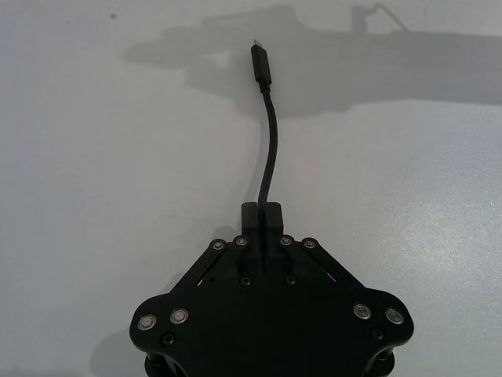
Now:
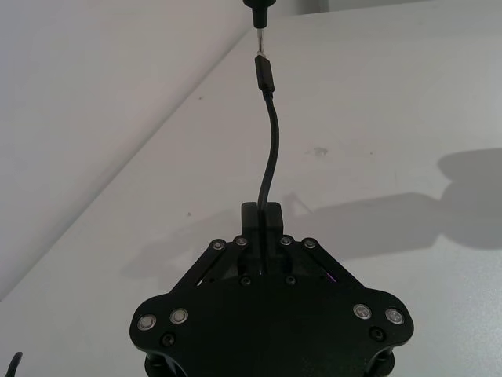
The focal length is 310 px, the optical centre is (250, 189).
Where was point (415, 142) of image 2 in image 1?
out of view
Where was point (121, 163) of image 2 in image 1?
out of view
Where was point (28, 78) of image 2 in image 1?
out of view
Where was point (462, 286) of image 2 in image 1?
[488, 161]
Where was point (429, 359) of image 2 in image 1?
[432, 237]
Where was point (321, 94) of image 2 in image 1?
out of view
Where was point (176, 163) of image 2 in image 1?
out of view
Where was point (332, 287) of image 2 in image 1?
on the gripper
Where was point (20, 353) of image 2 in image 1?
out of view
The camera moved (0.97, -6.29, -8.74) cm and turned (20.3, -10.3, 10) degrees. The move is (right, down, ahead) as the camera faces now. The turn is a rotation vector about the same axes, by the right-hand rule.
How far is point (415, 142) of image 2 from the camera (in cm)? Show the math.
In image 1: out of view, so can't triangulate
Estimated depth ≈ 37.5 cm
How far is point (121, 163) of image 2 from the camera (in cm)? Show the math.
In image 1: out of view, so can't triangulate
Estimated depth ≈ 56.1 cm
